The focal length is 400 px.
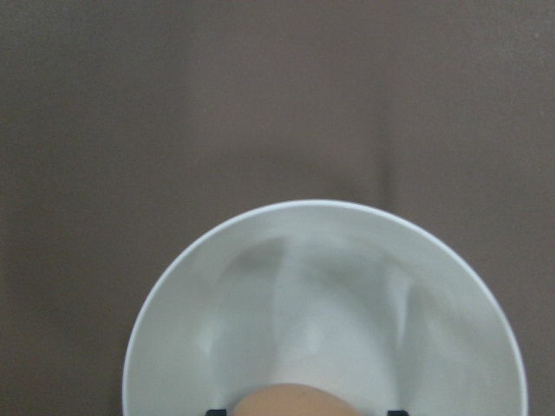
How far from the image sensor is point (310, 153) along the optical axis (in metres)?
0.169

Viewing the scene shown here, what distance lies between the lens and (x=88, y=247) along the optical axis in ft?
0.573

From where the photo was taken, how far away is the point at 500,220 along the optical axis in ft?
0.537

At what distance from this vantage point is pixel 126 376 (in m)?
0.125

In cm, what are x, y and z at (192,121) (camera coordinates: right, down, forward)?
(-3.6, -3.8, 17.3)

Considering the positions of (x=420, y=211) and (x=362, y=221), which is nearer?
(x=362, y=221)

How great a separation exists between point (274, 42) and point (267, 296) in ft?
0.353

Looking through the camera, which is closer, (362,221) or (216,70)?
(362,221)

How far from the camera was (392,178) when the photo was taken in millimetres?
167

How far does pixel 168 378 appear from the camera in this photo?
148 millimetres

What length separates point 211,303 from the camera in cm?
16.5

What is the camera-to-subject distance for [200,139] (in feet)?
0.567

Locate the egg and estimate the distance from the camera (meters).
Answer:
(295, 400), 0.153 meters

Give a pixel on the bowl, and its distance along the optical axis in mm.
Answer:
(329, 295), 165 mm

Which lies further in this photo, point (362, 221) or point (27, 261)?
point (27, 261)

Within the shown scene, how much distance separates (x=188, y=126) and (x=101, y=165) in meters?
0.042

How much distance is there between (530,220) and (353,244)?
7.3 cm

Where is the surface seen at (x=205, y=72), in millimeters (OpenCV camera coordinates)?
(-31, -59, 173)

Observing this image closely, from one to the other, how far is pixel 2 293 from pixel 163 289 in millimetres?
97
